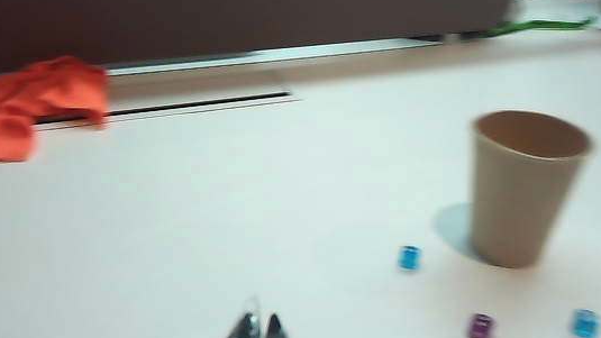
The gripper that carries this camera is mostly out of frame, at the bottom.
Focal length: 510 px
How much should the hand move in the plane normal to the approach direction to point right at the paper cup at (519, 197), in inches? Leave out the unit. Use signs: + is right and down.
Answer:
(5.6, 4.6)
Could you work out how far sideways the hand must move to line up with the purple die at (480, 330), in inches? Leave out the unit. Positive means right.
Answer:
4.2
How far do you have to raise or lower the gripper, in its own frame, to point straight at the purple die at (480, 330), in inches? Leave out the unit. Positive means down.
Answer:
6.5
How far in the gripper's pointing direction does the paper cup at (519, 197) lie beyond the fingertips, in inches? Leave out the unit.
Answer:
7.9
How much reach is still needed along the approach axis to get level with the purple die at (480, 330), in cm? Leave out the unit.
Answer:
13.9
